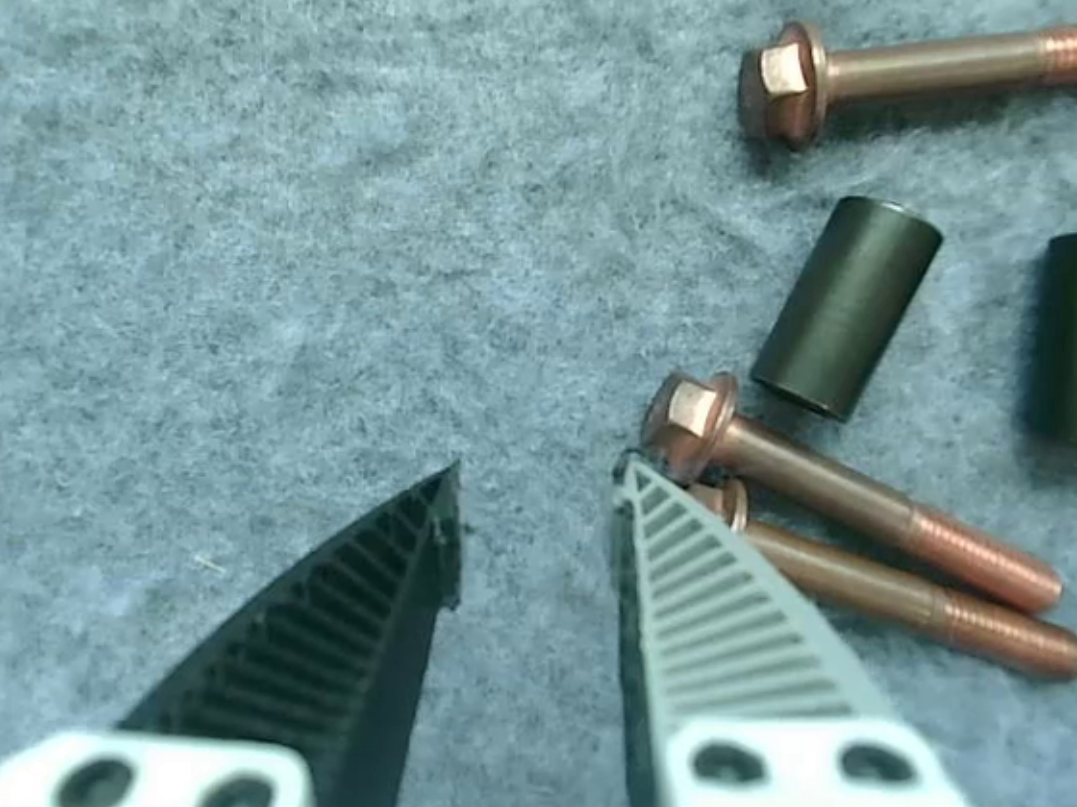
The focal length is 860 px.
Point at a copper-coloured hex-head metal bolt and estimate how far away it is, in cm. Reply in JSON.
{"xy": [795, 77], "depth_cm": 13.8}
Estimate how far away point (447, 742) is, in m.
0.158
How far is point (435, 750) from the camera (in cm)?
15.8
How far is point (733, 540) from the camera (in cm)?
10.9
